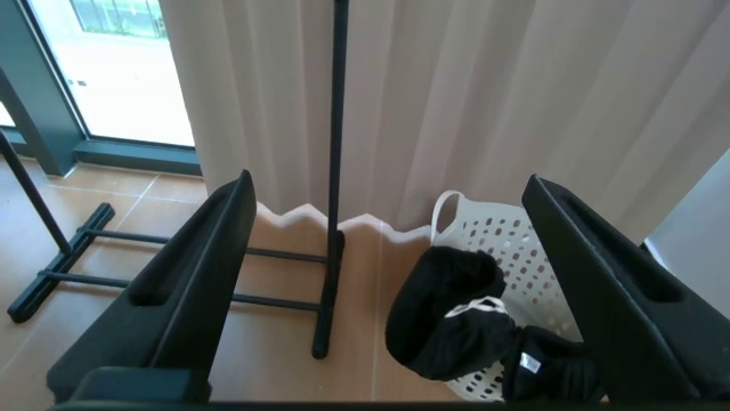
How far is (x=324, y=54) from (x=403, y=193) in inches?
18.21

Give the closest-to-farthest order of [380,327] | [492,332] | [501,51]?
[492,332]
[501,51]
[380,327]

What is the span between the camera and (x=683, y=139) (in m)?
0.98

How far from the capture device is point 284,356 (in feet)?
3.06

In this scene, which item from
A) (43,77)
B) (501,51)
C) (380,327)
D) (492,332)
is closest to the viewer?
(492,332)

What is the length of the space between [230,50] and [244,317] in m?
0.70

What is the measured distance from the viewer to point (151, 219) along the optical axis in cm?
121.5

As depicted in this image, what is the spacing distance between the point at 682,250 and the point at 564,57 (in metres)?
0.69

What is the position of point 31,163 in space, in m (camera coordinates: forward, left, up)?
(1.354, 1.239, 0.154)

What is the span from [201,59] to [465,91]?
67.6cm

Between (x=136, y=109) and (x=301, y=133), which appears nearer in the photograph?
(x=301, y=133)

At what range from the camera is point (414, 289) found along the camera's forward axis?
0.71m

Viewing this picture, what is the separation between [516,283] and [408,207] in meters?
0.39

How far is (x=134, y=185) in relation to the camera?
52.22 inches

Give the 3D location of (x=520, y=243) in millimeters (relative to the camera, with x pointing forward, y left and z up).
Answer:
(973, -407, -100)

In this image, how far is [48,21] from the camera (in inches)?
45.59

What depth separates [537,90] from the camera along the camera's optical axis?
3.011ft

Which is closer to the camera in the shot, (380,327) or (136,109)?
(380,327)

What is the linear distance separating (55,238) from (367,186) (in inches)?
35.25

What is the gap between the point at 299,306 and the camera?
1.03 m

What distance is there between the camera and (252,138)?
1.08m

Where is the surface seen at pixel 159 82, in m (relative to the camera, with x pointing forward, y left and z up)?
(1.260, 0.708, 0.421)

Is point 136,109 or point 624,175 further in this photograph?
point 136,109
